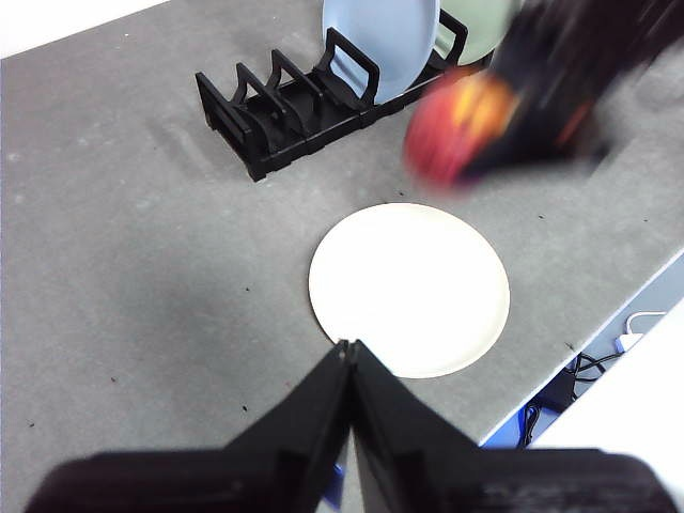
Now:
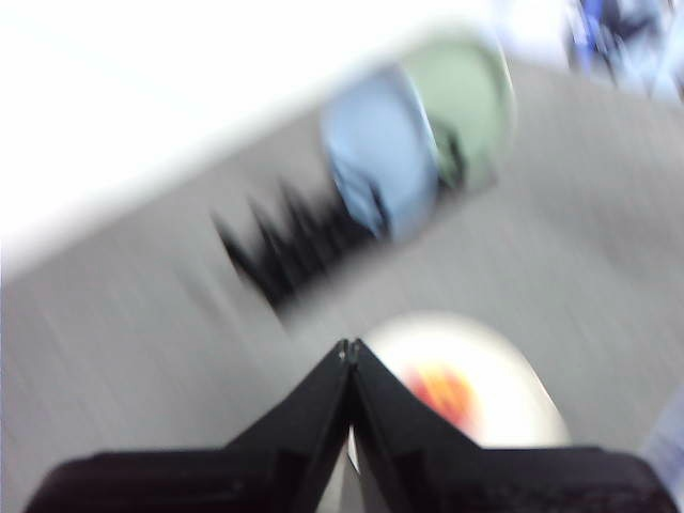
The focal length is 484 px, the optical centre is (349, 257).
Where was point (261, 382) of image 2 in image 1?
[233, 242]
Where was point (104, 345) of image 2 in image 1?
[67, 188]
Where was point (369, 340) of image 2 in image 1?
[345, 216]
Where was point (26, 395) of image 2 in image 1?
out of view
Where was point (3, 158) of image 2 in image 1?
out of view
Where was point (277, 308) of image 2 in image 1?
[254, 173]
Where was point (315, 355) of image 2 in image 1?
[290, 224]
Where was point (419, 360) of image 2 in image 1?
[393, 239]
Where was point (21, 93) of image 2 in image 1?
out of view
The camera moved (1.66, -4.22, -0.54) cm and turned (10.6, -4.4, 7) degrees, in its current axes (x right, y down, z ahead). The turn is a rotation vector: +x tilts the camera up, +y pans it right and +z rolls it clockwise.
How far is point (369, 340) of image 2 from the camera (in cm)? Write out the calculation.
Same point in image 1: (345, 216)
Lens distortion: small
With the camera's turn undone = (345, 216) rotated by (-10.6, 4.4, -7) degrees = (383, 304)
Shift in y = 304 − 340 = -36 px
Pixels from centre = 304 − 257 = 47 px
Depth = (focal length × move down − pixels from centre × move ahead) / shift = (484 × (-4.22) − 47 × (-0.54)) / (-36) = (-2042.48 − (-25.38)) / (-36) = -2017.1 / (-36) = 56.0 cm
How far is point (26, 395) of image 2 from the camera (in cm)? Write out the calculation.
Same point in image 1: out of view, so can't triangulate
Depth by eye ≈ 55.5 cm
